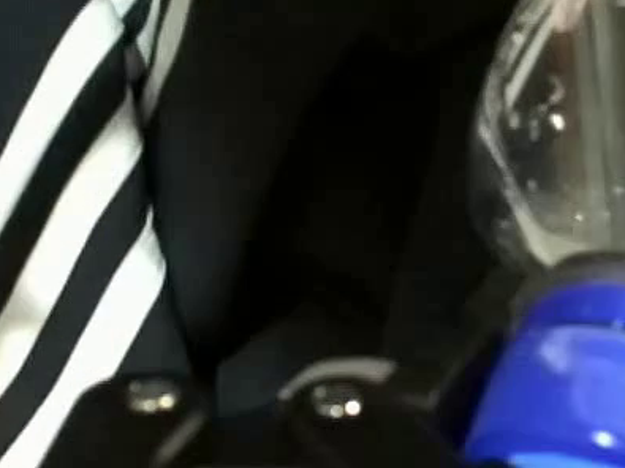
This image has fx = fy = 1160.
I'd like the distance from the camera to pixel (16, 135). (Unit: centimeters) 27.1 centimeters
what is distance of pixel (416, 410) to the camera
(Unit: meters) 0.118 meters
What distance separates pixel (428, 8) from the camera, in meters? 0.231 meters
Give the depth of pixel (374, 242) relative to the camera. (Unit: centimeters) 25.8 centimeters
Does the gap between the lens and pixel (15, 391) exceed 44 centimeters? no
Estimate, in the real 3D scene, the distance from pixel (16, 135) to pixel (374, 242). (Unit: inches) 3.3 inches
